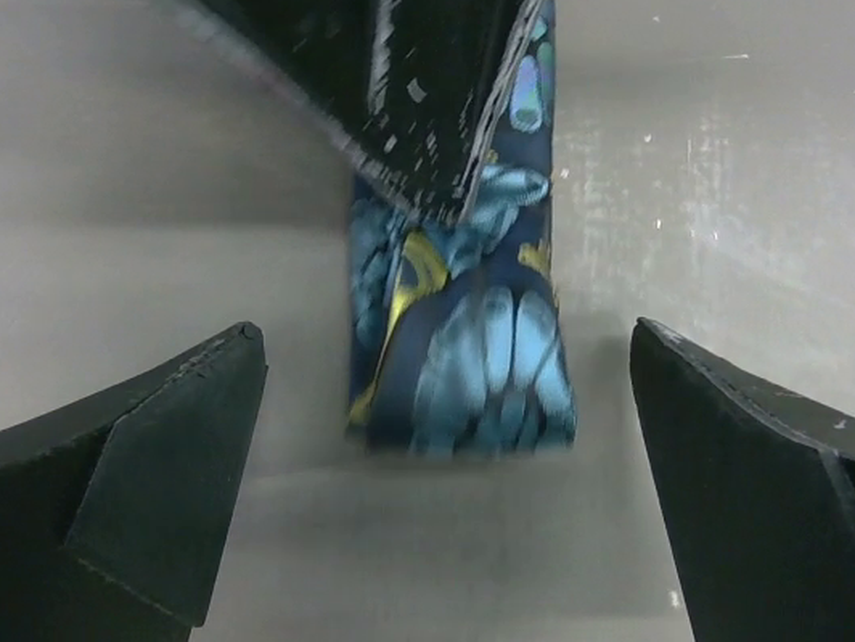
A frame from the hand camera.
How far the fingers are from the fabric seen at (x=458, y=369)? Tell me briefly. The fabric seen at (x=458, y=369) is located 2.4cm from the end effector's fingertips.
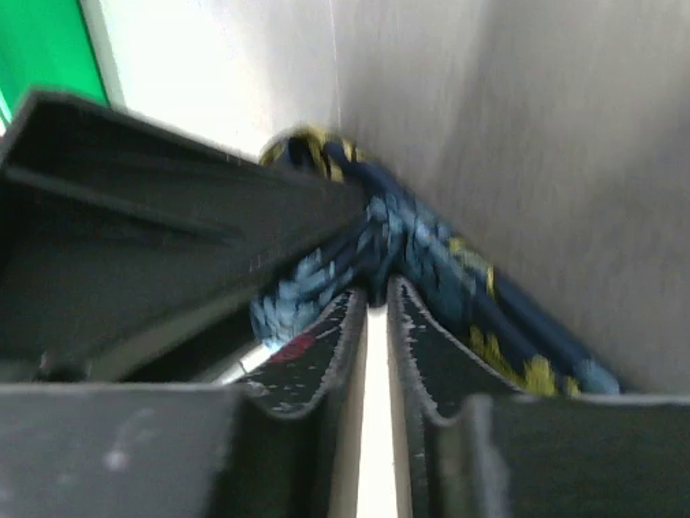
How far the fingers are from the fabric seen at (x=401, y=237)? Tell me briefly. The fabric seen at (x=401, y=237) is located 2.3cm from the end effector's fingertips.
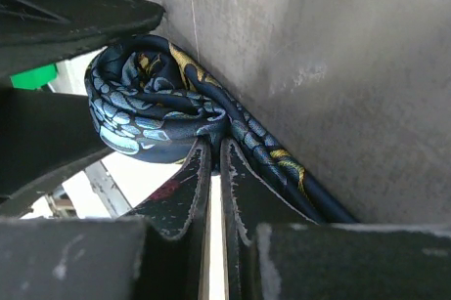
How far the fingers are from the fabric seen at (x=156, y=102)? Tell me briefly. The fabric seen at (x=156, y=102) is located 3.0cm from the end effector's fingertips.
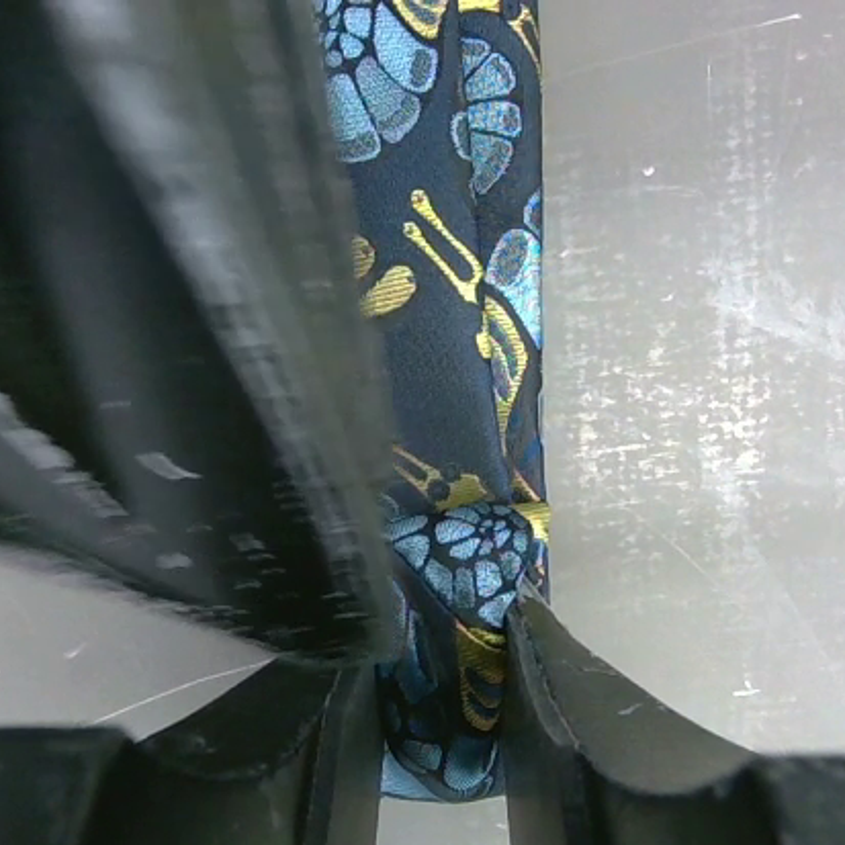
How far the fingers are from the fabric seen at (x=432, y=80)? Tell me briefly. The fabric seen at (x=432, y=80) is located 8.7cm from the end effector's fingertips.
